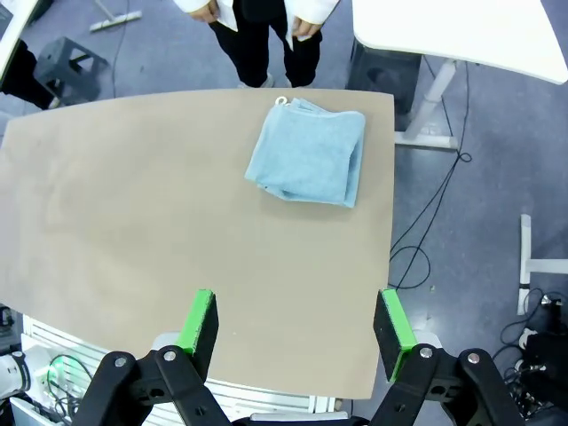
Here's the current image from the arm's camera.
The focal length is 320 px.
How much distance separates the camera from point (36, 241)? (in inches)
Approx. 27 in.
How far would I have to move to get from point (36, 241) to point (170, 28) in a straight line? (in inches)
Approx. 67 in.
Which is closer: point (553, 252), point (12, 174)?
Point (12, 174).
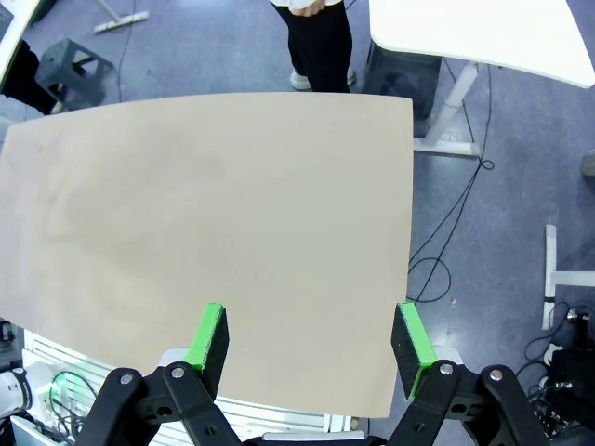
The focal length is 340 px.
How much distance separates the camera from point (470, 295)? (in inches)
Approx. 53 in.
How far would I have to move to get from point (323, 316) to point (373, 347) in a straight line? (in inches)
Approx. 4 in.
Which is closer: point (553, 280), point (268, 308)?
Point (268, 308).
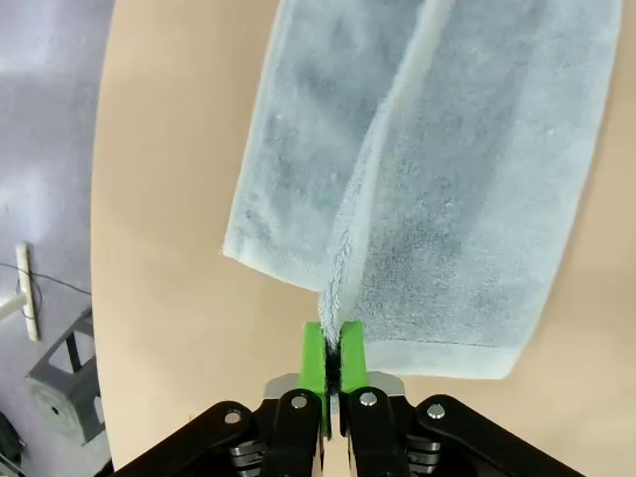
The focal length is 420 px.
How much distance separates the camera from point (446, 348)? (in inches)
Approx. 9 in.
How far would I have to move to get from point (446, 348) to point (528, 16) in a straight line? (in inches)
Approx. 7 in.
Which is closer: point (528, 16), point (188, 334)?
Point (528, 16).
